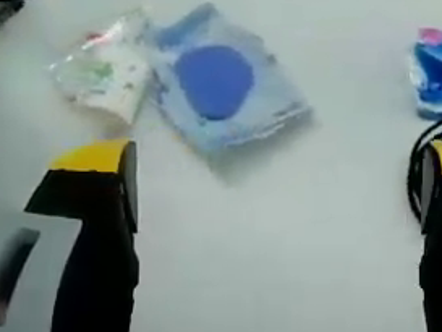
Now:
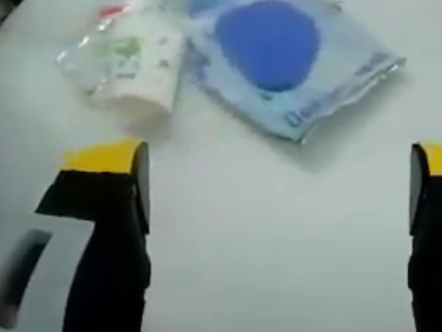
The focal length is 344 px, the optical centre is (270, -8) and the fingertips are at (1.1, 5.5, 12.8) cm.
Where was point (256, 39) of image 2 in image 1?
[206, 77]
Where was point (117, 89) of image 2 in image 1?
[89, 101]
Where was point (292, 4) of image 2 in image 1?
[239, 51]
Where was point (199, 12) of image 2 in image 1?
[167, 46]
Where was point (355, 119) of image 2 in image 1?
[264, 150]
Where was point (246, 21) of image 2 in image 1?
[201, 61]
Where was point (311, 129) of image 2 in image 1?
[225, 153]
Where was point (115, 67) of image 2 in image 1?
[91, 83]
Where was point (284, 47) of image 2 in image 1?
[224, 86]
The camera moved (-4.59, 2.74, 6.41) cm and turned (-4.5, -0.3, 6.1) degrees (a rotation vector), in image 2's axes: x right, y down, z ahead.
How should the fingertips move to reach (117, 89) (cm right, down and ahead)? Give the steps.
Match in image 1: (89, 101)
Lens distortion: too large to triangulate
Estimated depth ≈ 22.3 cm
Right of the camera ≈ -11.1 cm
Down from the camera ≈ 7.0 cm
From the fingertips = (right, down, depth) - fingertips = (-11.1, 7.0, 22.3) - (1.1, 5.5, 12.8) = (-12.2, 1.5, 9.5) cm
Would the fingertips close on that exact spot? no
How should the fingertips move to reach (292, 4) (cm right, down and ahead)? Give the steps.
Match in image 1: (239, 51)
Lens distortion: small
Corrected for the turn = (239, 51) rotated by (4.5, 0.3, -6.1) degrees = (246, 26)
Shift in x = 246 - 292 = -46 px
Pixels from centre = 246 - 270 = -24 px
Depth = (focal length * move right - pixels from centre * move ahead) / shift = (344 * (-4.59) - (-24) * 6.41) / (-46) = (-1578.96 - (-153.84)) / (-46) = -1425.12 / (-46) = 31.0 cm
Right of the camera = (x - centre x) * depth / focal length = (292 - 270) * 31.0 / 344 = 2.0 cm
Down from the camera = (y - centre y) * depth / focal length = (4 - (-8)) * 31.0 / 344 = 1.1 cm
From the fingertips = (right, down, depth) - fingertips = (2.0, 1.1, 31.0) - (1.1, 5.5, 12.8) = (0.9, -4.4, 18.2) cm
Would the fingertips close on that exact spot? no
